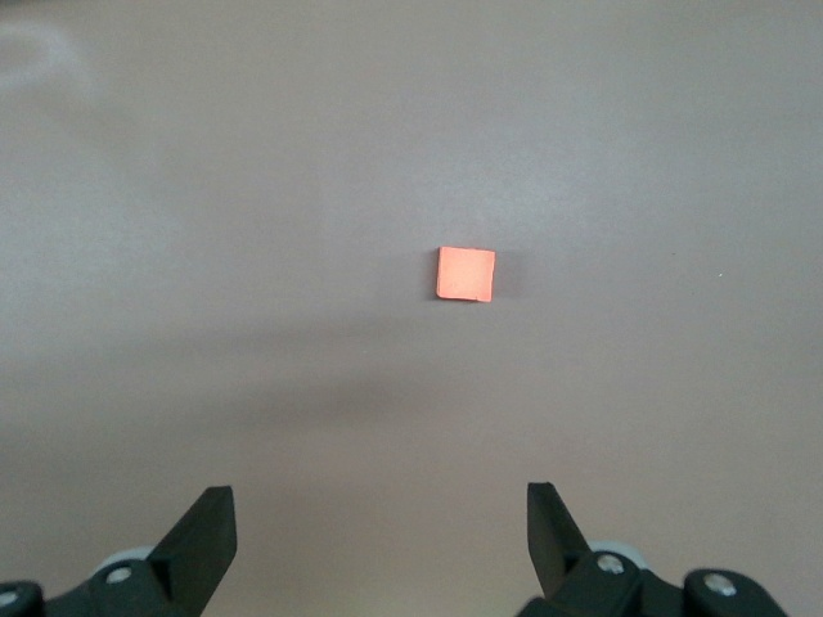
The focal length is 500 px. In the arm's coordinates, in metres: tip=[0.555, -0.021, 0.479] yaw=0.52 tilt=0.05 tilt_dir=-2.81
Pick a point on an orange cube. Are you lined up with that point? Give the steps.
Orange cube: pixel (466, 274)
Going straight down, the gripper lands at: (421, 317)
Error right in the picture ≈ 0.055 m
Error up in the picture ≈ 0.056 m
Picture right, in the arm's axes = (cos(yaw), sin(yaw)) = (cos(0.52), sin(0.52)) = (0.868, 0.497)
Picture up, in the arm's axes = (-sin(yaw), cos(yaw)) = (-0.497, 0.868)
Move = error right * picture right + error up * picture up = 0.055 * (0.868, 0.497) + 0.056 * (-0.497, 0.868) = (0.020, 0.076) m
Target = tip + move = (0.555, -0.021) + (0.020, 0.076) = (0.575, 0.055) m
Length of the move = sqrt(0.020^2 + 0.076^2) = 0.079 m
Lined up (within 0.02 m)? 0.079 >= 0.02, so no
